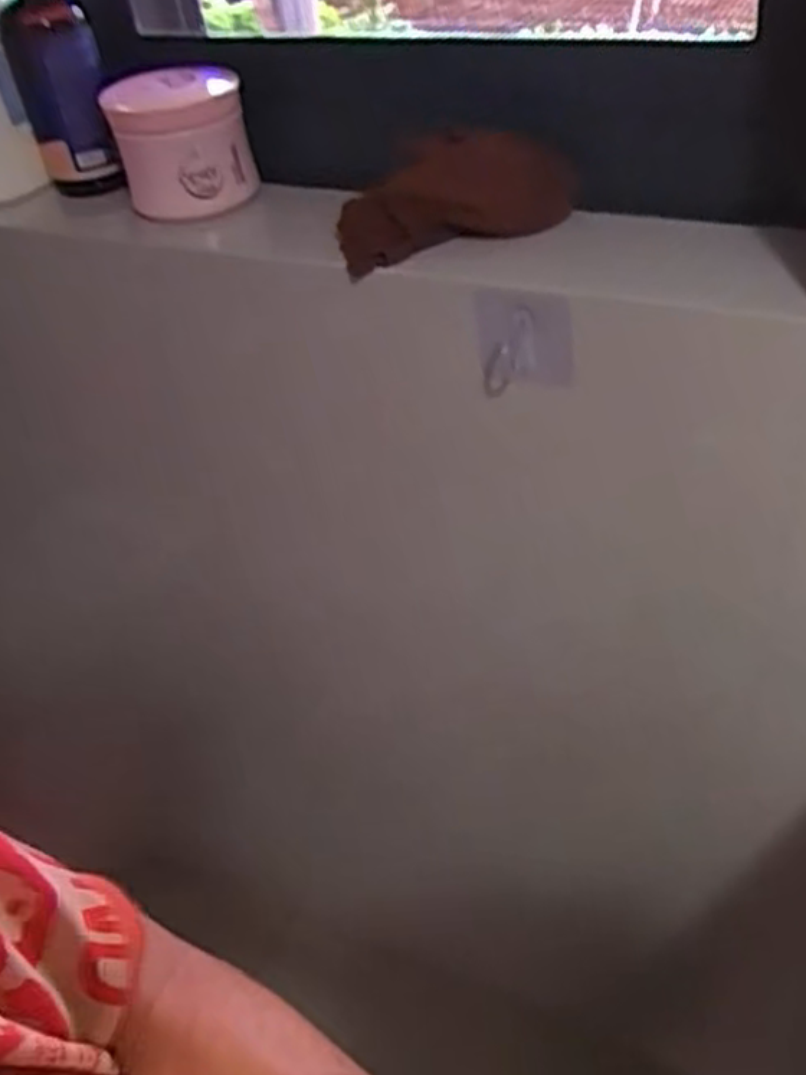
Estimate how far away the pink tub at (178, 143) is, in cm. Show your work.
Edge pixels: (164, 68), (196, 220)
Real size: about 11.9 cm
Size in pixels = sqrt((196 - 164)^2 + (220 - 68)^2) = 155 px
Focal length: about 950 px
Distance = focal length * real size / size in pixels = 950 * 11.9 / 155 = 72.9 cm
